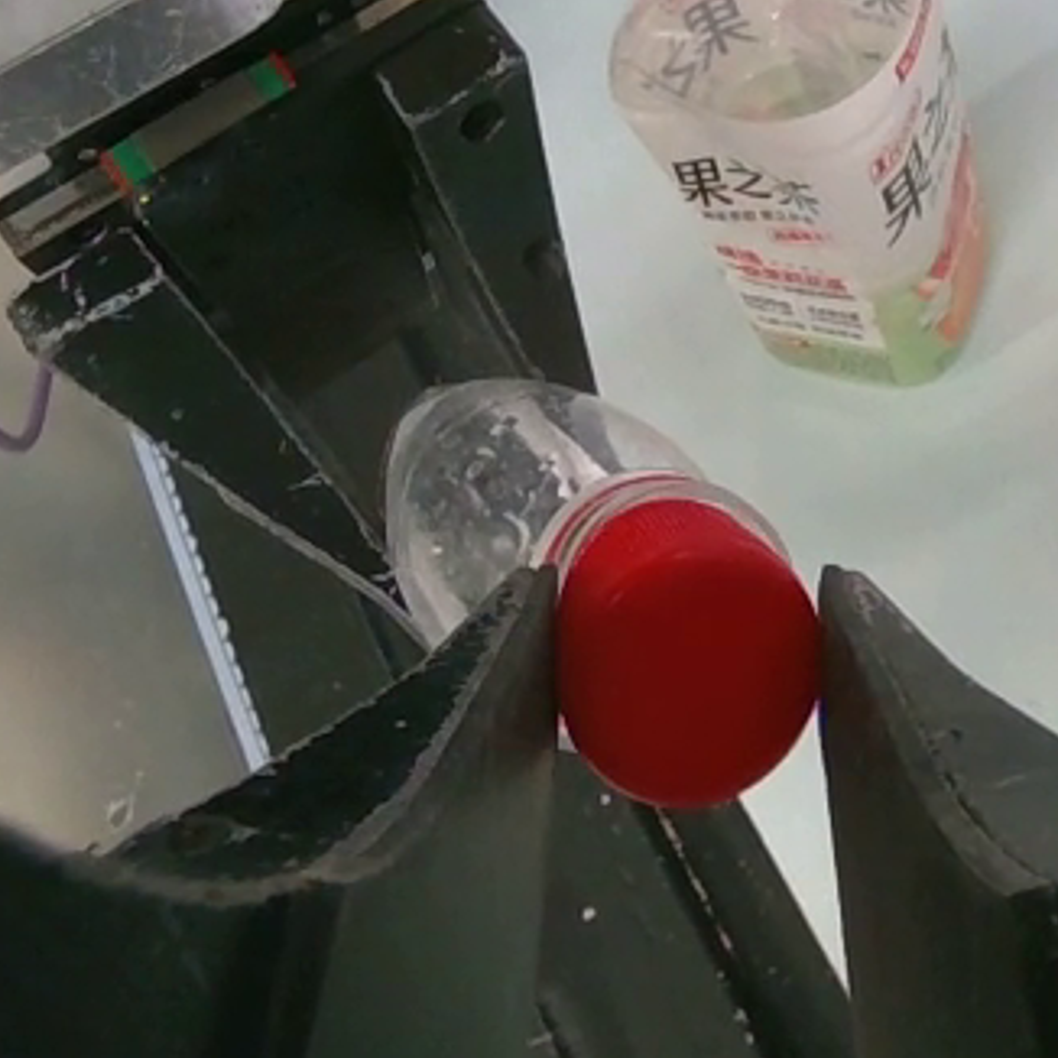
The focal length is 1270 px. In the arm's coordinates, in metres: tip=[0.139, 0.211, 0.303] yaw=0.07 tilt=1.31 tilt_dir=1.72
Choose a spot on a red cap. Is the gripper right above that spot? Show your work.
Red cap: pixel (686, 644)
Going straight down, the gripper lands at: (689, 589)
Offset right in the picture: about 0.002 m
Offset up in the picture: about -0.010 m
Picture right, in the arm's axes = (cos(yaw), sin(yaw)) = (cos(0.07), sin(0.07)) = (0.998, 0.070)
Picture up, in the arm's axes = (-sin(yaw), cos(yaw)) = (-0.070, 0.998)
Move = offset right * picture right + offset up * picture up = 0.002 * (0.998, 0.070) + (-0.010) * (-0.070, 0.998) = (0.003, -0.010) m
New position = tip + move = (0.139, 0.211) + (0.003, -0.010) = (0.142, 0.201) m
Length of the move = sqrt(0.003^2 + (-0.010)^2) = 0.010 m
Lined up (within 0.02 m)? 0.010 < 0.02, so yes
